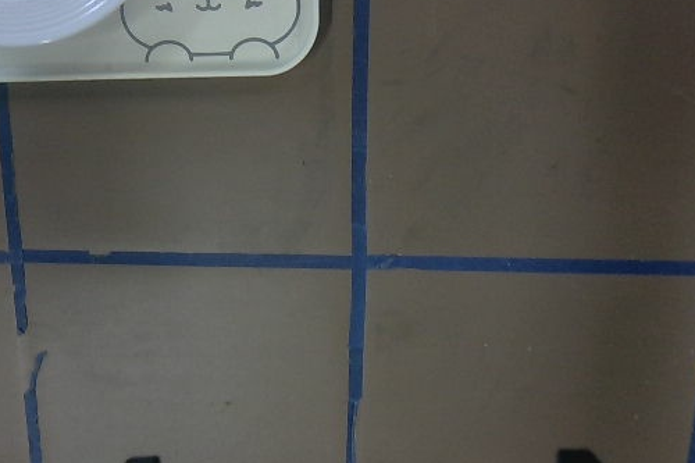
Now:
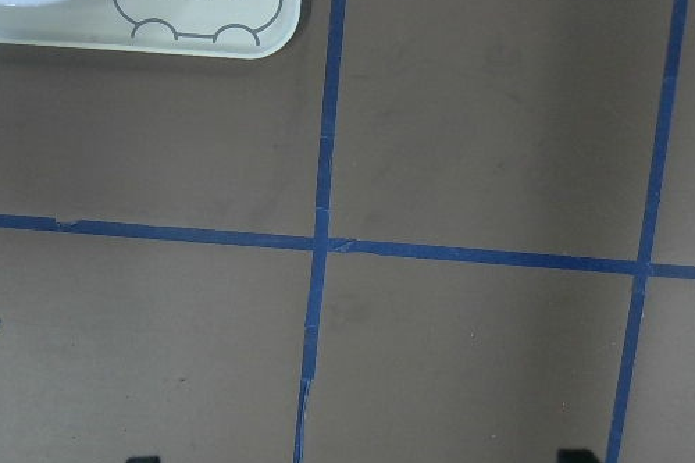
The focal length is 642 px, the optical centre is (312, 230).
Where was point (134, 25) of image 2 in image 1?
[147, 50]
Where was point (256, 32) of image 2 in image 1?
[274, 44]
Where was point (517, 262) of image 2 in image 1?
[577, 270]
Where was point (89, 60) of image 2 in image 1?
[106, 88]
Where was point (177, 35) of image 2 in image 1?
[192, 55]
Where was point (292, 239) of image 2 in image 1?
[330, 259]
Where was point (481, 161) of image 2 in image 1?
[531, 164]
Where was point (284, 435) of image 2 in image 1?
[335, 456]
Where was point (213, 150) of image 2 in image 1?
[240, 172]
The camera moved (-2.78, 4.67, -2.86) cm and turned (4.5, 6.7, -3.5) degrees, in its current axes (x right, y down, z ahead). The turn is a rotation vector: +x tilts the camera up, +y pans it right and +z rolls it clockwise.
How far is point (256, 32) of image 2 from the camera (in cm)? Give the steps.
Match in image 1: (274, 44)
Lens distortion: small
Corrected for the turn = (274, 44) rotated by (-4.5, -6.7, 3.5) degrees = (209, 91)
Disparity in y = 91 − 32 = 59 px
Pixels from centre = 91 − 230 = -139 px
Depth = (focal length × move down − pixels from centre × move ahead) / disparity = (642 × 4.67 − (-139) × (-2.86)) / 59 = (2998.14 − 397.54) / 59 = 2600.6 / 59 = 44.1 cm
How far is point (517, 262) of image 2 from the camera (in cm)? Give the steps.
Match in image 1: (577, 270)
Lens distortion: small
Corrected for the turn = (577, 270) rotated by (-4.5, -6.7, 3.5) degrees = (490, 332)
Disparity in y = 332 − 262 = 70 px
Pixels from centre = 332 − 230 = 102 px
Depth = (focal length × move down − pixels from centre × move ahead) / disparity = (642 × 4.67 − 102 × (-2.86)) / 70 = (2998.14 − (-291.72)) / 70 = 3289.86 / 70 = 47.0 cm
